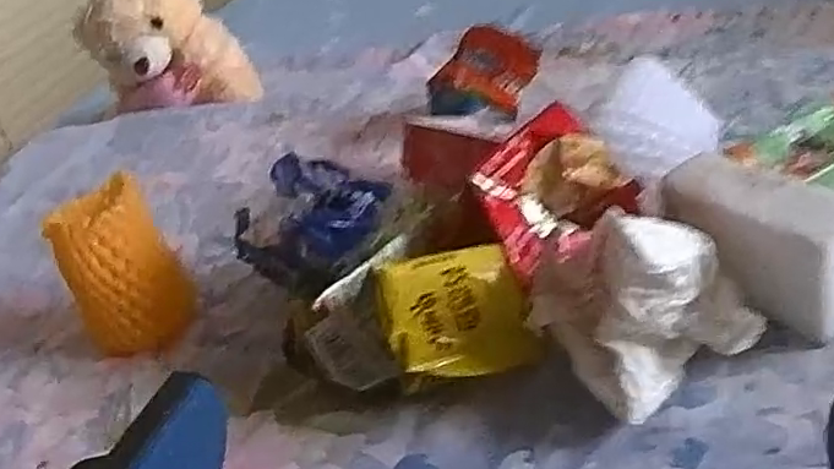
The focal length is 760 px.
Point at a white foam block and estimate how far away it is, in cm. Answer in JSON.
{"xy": [795, 245], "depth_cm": 22.8}
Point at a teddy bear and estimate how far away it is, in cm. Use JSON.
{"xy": [148, 30], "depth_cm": 62.3}
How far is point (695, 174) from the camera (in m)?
0.262
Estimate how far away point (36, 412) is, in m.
0.270
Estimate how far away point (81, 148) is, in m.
0.543
